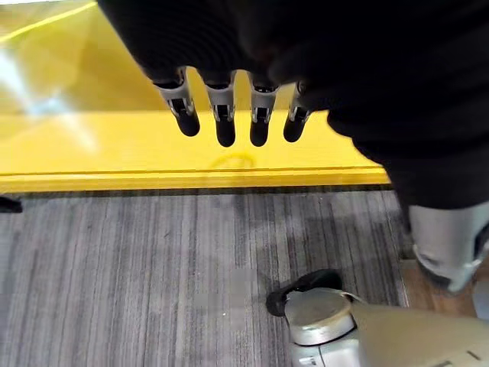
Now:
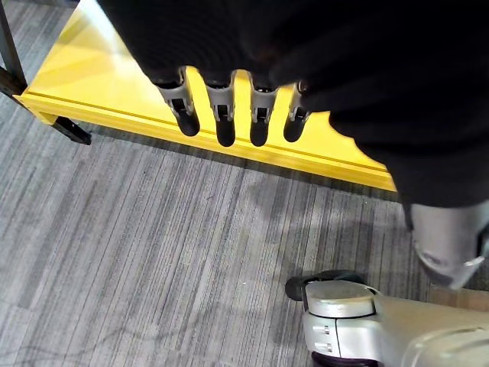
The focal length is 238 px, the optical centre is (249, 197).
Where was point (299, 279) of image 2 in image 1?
[278, 293]
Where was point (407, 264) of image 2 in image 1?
[374, 247]
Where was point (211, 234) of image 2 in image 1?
[177, 273]
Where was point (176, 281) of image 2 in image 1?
[150, 334]
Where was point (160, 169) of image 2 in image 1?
[106, 218]
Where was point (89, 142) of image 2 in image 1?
[20, 210]
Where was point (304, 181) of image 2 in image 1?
[258, 193]
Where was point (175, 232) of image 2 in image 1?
[137, 281]
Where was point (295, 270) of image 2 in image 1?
[272, 284]
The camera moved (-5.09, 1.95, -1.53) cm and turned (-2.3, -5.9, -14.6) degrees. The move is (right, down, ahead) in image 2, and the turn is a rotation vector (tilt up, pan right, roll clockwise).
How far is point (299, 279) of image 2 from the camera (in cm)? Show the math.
Same point in image 1: (278, 293)
Lens distortion: small
With the camera's turn undone = (278, 293) rotated by (2.3, 5.9, 14.6) degrees = (278, 291)
Parallax in x = 278 − 299 = -21 px
Pixels from centre = 278 − 249 = 29 px
Depth = (focal length × move right − pixels from centre × move ahead) ÷ parallax = (238 × (-5.09) − 29 × (-1.53)) ÷ (-21) = (-1211.42 − (-44.37)) ÷ (-21) = -1167.05 ÷ (-21) = 55.6 cm
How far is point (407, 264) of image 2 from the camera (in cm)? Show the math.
Same point in image 1: (374, 247)
Lens distortion: small
With the camera's turn undone = (374, 247) rotated by (2.3, 5.9, 14.6) degrees = (389, 274)
Parallax in x = 389 − 407 = -18 px
Pixels from centre = 389 − 249 = 140 px
Depth = (focal length × move right − pixels from centre × move ahead) ÷ parallax = (238 × (-5.09) − 140 × (-1.53)) ÷ (-18) = (-1211.42 − (-214.2)) ÷ (-18) = -997.22 ÷ (-18) = 55.4 cm
